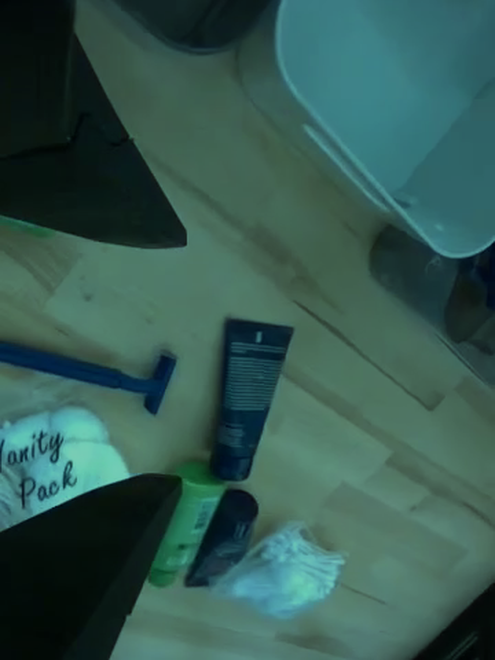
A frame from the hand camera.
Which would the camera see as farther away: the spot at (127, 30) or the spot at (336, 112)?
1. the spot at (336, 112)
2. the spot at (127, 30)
1. the spot at (336, 112)
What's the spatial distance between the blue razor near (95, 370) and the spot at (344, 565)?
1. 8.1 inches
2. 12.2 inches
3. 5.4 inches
2. 12.2 inches
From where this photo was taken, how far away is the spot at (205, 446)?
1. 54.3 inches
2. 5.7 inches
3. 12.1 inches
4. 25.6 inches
3. 12.1 inches
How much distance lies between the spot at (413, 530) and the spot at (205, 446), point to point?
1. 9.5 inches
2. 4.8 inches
1. 9.5 inches
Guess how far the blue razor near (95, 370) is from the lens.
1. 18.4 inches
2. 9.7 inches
2. 9.7 inches
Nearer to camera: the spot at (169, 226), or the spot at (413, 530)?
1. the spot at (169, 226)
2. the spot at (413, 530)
1. the spot at (169, 226)
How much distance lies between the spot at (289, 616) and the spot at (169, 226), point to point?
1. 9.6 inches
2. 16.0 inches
2. 16.0 inches
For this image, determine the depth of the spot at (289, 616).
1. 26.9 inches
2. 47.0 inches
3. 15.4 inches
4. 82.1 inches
3. 15.4 inches
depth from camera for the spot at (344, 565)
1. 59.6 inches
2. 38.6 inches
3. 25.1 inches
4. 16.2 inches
4. 16.2 inches
